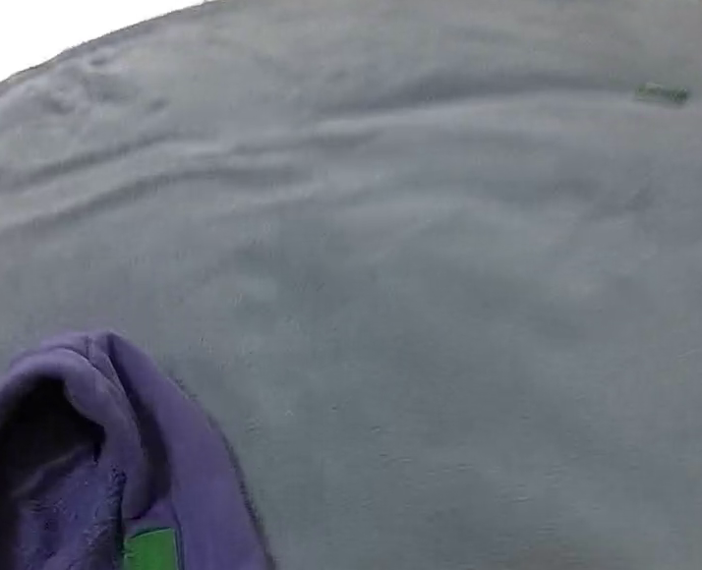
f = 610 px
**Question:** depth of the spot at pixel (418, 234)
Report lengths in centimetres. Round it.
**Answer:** about 35 cm

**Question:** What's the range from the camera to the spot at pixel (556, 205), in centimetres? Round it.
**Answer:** about 35 cm

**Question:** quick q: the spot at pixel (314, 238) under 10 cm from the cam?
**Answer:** no

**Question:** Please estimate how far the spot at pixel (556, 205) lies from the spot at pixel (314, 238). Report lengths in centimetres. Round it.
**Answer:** about 15 cm

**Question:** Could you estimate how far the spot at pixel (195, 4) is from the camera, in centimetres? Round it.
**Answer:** about 77 cm

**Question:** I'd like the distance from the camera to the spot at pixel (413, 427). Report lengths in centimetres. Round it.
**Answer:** about 26 cm

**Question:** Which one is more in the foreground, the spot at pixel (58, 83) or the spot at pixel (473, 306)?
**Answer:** the spot at pixel (473, 306)

